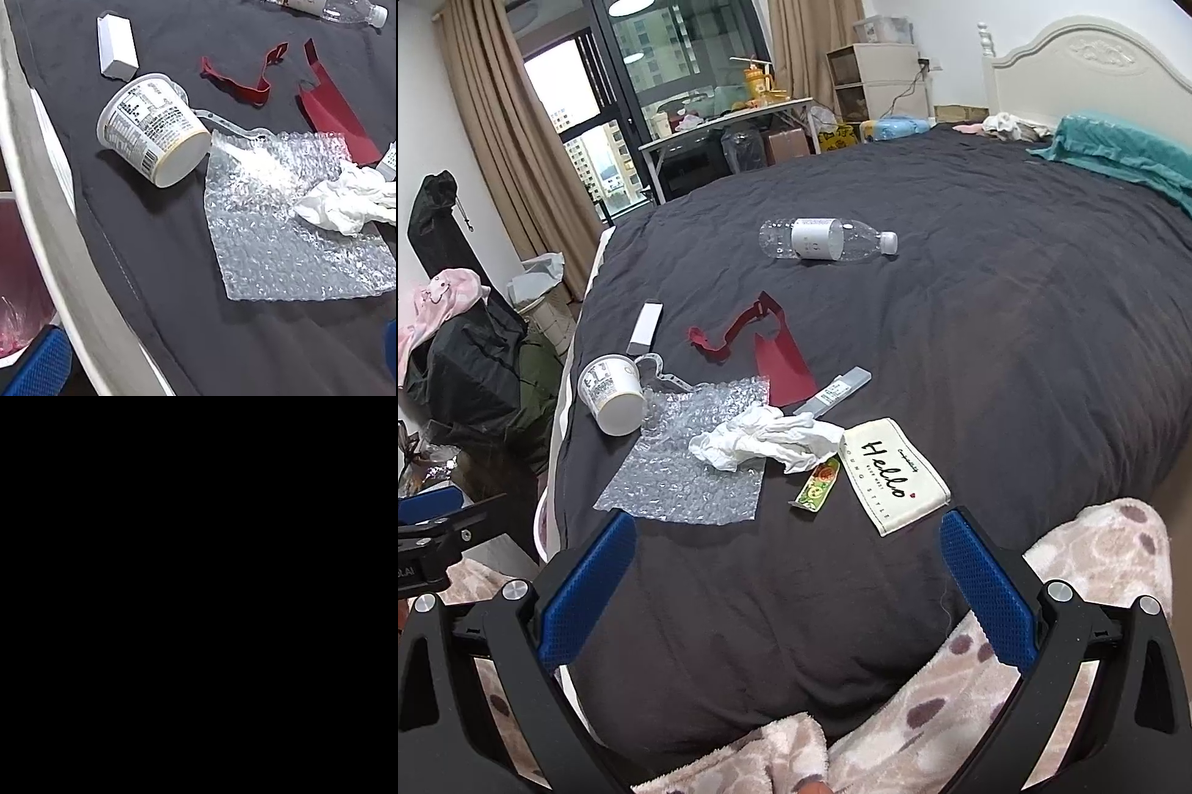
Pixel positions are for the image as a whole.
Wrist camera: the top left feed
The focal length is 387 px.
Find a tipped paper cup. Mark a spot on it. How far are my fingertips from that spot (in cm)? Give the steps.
Where the fingertips would meet: at (229, 321), depth ≈ 13.1 cm
Tipped paper cup: at (149, 130), depth ≈ 24.3 cm
Ahead = object depth - fingertip depth = 24.3 - 13.1 = 11.2 cm
Right of the fingertips ≈ -5.2 cm
Down from the fingertips ≈ -9.4 cm
Total distance = √(ahead² + right² + down²) = √(11.2² + (-5.2)² + (-9.4)²) = 15.5 cm
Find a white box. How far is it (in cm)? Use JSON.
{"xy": [115, 45], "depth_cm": 36.2}
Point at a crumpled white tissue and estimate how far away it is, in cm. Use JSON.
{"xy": [360, 199], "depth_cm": 27.7}
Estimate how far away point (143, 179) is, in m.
0.277
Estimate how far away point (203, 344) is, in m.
0.207
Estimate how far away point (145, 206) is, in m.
0.262
